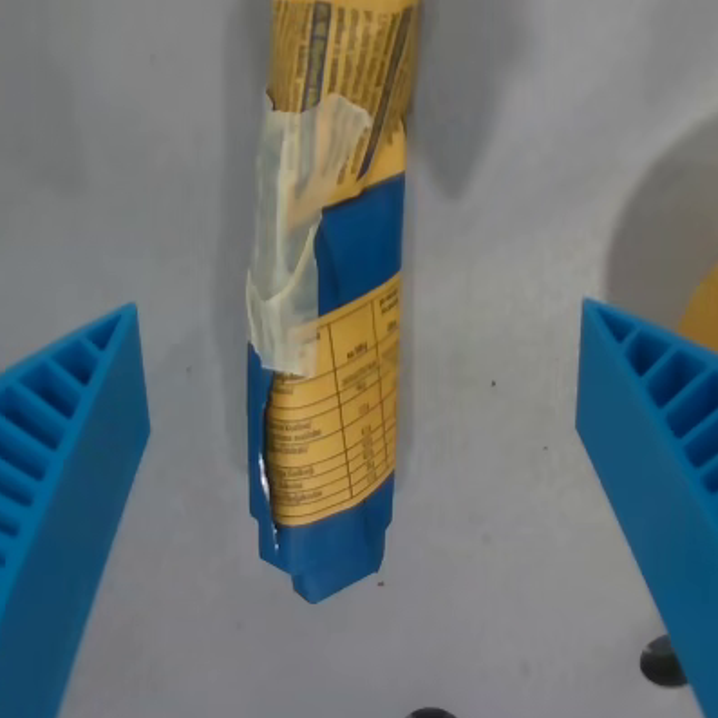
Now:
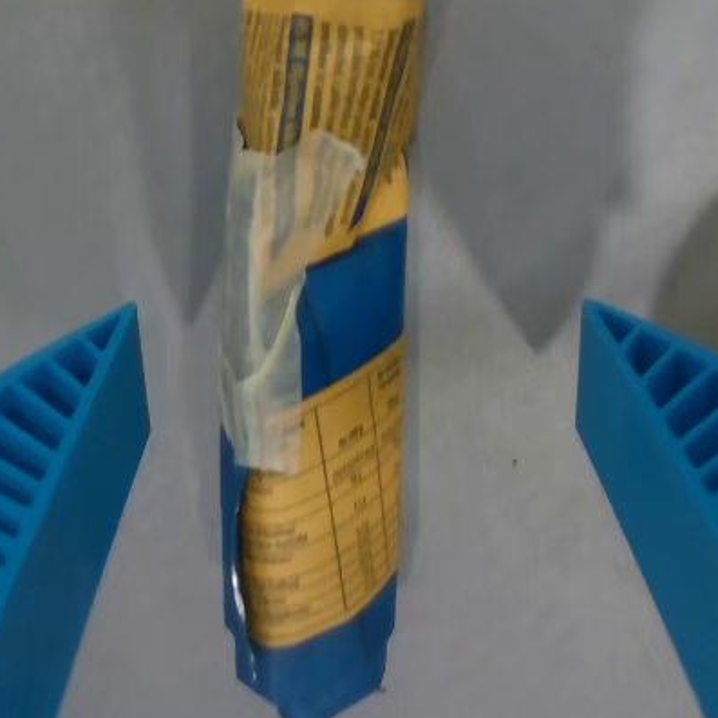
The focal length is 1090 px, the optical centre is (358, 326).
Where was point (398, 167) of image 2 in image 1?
[398, 131]
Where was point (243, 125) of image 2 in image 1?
[272, 92]
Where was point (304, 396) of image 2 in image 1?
[320, 314]
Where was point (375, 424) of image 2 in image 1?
[377, 343]
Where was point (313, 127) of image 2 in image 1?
[330, 91]
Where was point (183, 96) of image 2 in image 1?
[221, 70]
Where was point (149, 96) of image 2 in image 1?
[193, 70]
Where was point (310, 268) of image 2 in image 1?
[325, 209]
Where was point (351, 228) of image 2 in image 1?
[359, 178]
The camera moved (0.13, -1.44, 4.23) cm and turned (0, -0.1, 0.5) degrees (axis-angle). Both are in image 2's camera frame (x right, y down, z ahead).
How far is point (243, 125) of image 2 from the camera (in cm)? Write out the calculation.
Same point in image 1: (272, 92)
Lens distortion: small
Without the rotation = (272, 92) rotated by (0, 0.1, -0.5) degrees = (272, 93)
Shift in y = 93 - 125 = -32 px
Pixels from centre = 93 - 326 = -233 px
Depth = (focal length * move down - pixels from centre * move ahead) / shift = (1090 * (-1.44) - (-233) * 4.23) / (-32) = (-1569.6 - (-985.59)) / (-32) = -584.01 / (-32) = 18.3 cm
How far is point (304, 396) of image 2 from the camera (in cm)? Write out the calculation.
Same point in image 1: (320, 314)
Lens distortion: small
Without the rotation = (320, 314) rotated by (0, 0.1, -0.5) degrees = (322, 314)
Shift in y = 314 - 396 = -82 px
Pixels from centre = 314 - 326 = -12 px
Depth = (focal length * move down - pixels from centre * move ahead) / shift = (1090 * (-1.44) - (-12) * 4.23) / (-82) = (-1569.6 - (-50.76)) / (-82) = -1518.84 / (-82) = 18.5 cm
